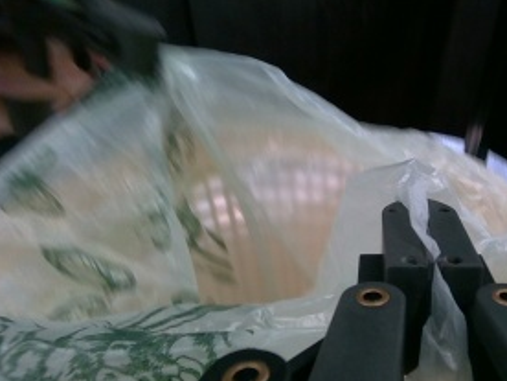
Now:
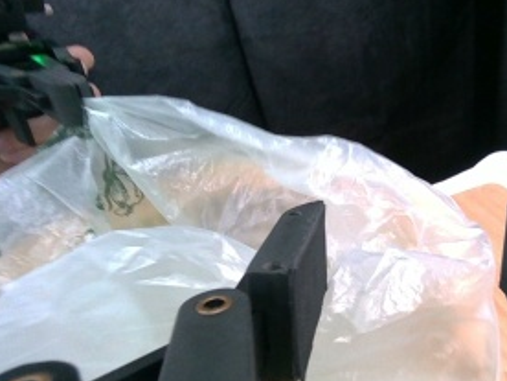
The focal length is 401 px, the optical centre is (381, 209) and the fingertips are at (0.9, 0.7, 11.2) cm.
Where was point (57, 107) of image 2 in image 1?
[127, 53]
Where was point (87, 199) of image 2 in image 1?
[154, 159]
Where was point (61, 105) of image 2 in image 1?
[132, 52]
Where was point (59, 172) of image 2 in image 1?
[128, 127]
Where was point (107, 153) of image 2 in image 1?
[179, 112]
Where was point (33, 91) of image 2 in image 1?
[90, 25]
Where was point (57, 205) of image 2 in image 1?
[119, 162]
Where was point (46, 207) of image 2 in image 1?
[107, 163]
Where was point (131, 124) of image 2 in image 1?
[219, 87]
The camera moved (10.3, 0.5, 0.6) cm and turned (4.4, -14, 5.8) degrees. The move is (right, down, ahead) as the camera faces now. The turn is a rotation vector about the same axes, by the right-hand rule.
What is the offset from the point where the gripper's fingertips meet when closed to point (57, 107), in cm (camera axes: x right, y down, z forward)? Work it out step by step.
Same point in image 1: (127, 53)
Lens distortion: small
With the camera's turn undone = (127, 53) rotated by (-4.4, 14, -5.8) degrees = (241, 121)
Parallax in x = 241 - 57 = 184 px
Pixels from centre = 241 - 381 = -140 px
Depth = (focal length × move right - pixels from centre × move ahead) / parallax = (401 × 10.3 - (-140) × 0.6) / 184 = (4130.3 - (-84)) / 184 = 4214.3 / 184 = 22.9 cm
Right of the camera ≈ -18.7 cm
Down from the camera ≈ -5.9 cm
From the fingertips = (right, down, depth) - fingertips = (-18.7, -5.9, 22.9) - (0.9, 0.7, 11.2) = (-19.6, -6.6, 11.7) cm
Would the fingertips close on that exact spot? no
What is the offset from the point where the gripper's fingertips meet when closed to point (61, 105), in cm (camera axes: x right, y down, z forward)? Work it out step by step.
Same point in image 1: (132, 52)
Lens distortion: small
With the camera's turn undone = (132, 52) rotated by (-4.4, 14, -5.8) degrees = (245, 119)
Parallax in x = 245 - 61 = 184 px
Pixels from centre = 245 - 381 = -136 px
Depth = (focal length × move right - pixels from centre × move ahead) / parallax = (401 × 10.3 - (-136) × 0.6) / 184 = (4130.3 - (-81.6)) / 184 = 4211.9 / 184 = 22.9 cm
Right of the camera ≈ -18.5 cm
Down from the camera ≈ -6.0 cm
From the fingertips = (right, down, depth) - fingertips = (-18.5, -6.0, 22.9) - (0.9, 0.7, 11.2) = (-19.4, -6.7, 11.7) cm
Would the fingertips close on that exact spot? no
